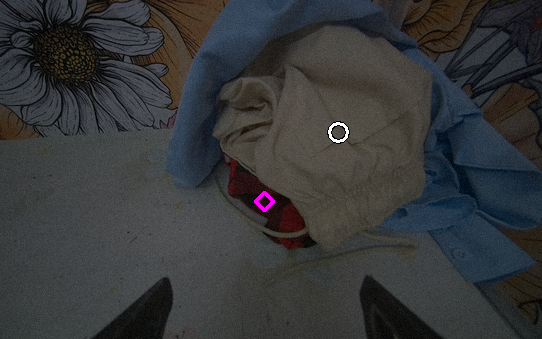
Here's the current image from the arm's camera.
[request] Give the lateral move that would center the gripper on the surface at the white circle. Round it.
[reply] Maybe 7 cm to the right.
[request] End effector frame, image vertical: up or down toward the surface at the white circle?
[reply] Shift up, then it points at the surface at the white circle.
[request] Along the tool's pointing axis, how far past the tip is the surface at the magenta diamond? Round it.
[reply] Looks like 13 cm.
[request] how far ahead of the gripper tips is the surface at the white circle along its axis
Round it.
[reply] I'd say 11 cm.
